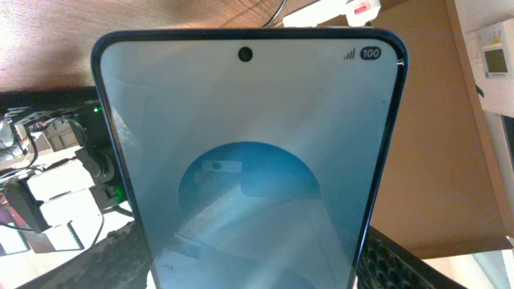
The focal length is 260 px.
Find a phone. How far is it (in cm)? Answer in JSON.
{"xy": [250, 111], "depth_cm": 6.7}
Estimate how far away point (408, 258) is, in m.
0.068
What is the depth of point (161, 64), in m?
0.063
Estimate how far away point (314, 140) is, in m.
0.070
